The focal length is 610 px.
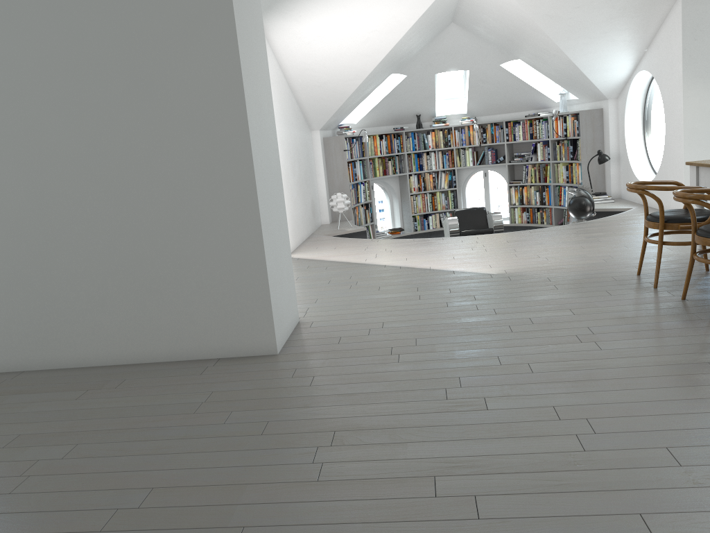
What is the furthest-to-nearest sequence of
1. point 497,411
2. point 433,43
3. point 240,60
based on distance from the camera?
1. point 433,43
2. point 240,60
3. point 497,411

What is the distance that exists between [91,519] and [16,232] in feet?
7.31

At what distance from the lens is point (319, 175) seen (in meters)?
9.68

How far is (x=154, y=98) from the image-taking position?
354 centimetres

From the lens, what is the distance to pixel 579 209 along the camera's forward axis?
314 inches

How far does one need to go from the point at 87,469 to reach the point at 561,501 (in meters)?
1.87

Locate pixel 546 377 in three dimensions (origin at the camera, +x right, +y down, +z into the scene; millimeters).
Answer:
(932, 631, 2988)

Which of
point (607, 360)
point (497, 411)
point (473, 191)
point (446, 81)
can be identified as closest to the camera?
point (497, 411)

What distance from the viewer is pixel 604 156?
894cm

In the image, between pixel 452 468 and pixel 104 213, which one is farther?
pixel 104 213

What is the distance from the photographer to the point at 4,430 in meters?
3.03

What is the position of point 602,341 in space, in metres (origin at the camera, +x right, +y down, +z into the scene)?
(1.37, 0.52, 3.39)

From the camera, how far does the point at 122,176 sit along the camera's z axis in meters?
3.64

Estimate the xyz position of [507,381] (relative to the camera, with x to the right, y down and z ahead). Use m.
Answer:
(0.75, 0.65, 3.00)

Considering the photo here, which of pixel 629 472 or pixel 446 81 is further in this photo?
pixel 446 81

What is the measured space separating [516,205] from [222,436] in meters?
9.28

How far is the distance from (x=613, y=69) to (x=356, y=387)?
689 cm

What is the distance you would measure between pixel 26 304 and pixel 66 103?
128cm

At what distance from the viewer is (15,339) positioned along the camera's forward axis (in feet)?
12.8

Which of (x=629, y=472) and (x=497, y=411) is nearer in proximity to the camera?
(x=629, y=472)

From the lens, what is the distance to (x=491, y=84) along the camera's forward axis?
34.6 feet

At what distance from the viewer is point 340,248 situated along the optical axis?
7.39 meters

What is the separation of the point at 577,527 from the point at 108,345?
298 centimetres
